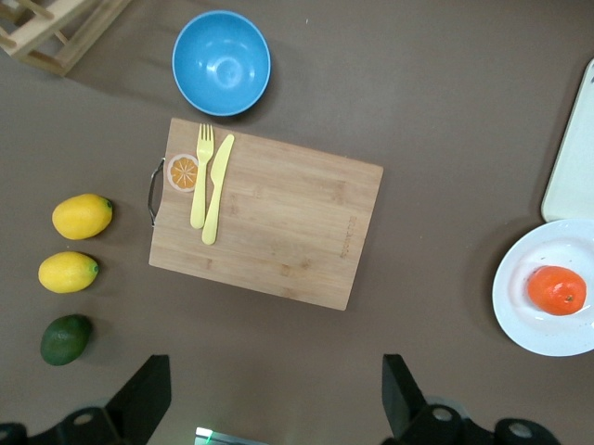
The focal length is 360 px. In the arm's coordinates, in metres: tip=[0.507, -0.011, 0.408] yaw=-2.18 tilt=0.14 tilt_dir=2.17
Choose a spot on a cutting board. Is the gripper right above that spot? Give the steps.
Cutting board: at (298, 204)
Spot straight below the gripper: (305, 211)
Error right in the picture ≈ -0.011 m
Error up in the picture ≈ 0.011 m
Picture right, in the arm's axes = (cos(yaw), sin(yaw)) = (cos(-2.18), sin(-2.18)) = (-0.572, -0.820)
Picture up, in the arm's axes = (-sin(yaw), cos(yaw)) = (0.820, -0.572)
Move = error right × picture right + error up × picture up = -0.011 × (-0.572, -0.820) + 0.011 × (0.820, -0.572) = (0.015, 0.003) m
Target = tip + move = (0.507, -0.011) + (0.015, 0.003) = (0.522, -0.008) m
Distance to move = √(0.015² + 0.003²) = 0.015 m
Lined up (within 0.02 m)? 0.015 < 0.02, so yes
